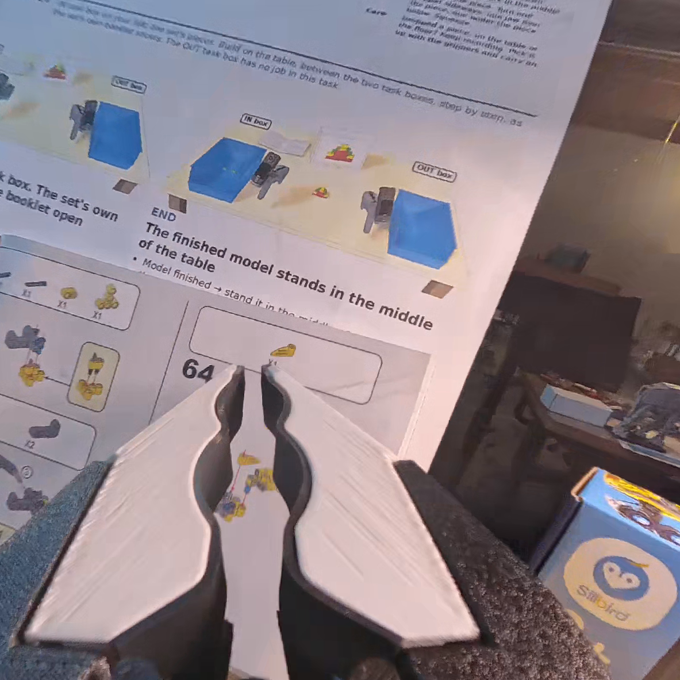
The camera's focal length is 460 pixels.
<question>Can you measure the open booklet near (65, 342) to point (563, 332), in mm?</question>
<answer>about 1688 mm</answer>
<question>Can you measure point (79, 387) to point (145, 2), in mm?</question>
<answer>about 177 mm</answer>
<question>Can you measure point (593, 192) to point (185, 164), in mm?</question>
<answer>about 3993 mm</answer>
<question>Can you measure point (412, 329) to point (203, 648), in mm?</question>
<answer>about 132 mm</answer>
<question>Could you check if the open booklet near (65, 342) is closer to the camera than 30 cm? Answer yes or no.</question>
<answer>yes</answer>
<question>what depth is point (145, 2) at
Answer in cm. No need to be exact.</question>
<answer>about 22 cm</answer>
